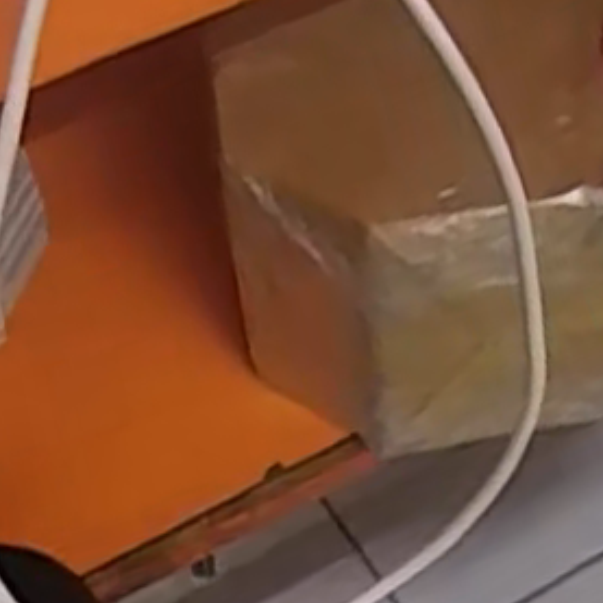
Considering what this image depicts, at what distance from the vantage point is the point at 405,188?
0.79m

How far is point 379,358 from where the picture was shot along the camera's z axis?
795 mm

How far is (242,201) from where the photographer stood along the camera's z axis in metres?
0.77

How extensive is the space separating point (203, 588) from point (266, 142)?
486 millimetres

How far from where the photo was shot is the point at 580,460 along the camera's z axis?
1.21 metres

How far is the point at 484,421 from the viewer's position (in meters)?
0.85

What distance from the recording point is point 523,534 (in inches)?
46.01

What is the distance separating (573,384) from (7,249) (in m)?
0.36

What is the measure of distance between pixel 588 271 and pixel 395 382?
0.13 metres

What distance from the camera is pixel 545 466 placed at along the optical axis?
47.46 inches

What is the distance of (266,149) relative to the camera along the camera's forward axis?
784mm

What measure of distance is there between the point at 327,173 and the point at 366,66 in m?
0.07

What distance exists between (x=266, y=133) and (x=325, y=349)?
0.394ft

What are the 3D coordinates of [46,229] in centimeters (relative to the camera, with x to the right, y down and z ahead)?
(-16.6, -4.7, 95.2)

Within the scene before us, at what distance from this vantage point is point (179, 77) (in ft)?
3.03

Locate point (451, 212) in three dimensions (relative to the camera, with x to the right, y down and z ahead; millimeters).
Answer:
(73, -44, 717)

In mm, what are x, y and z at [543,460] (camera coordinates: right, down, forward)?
(194, 127, 1205)
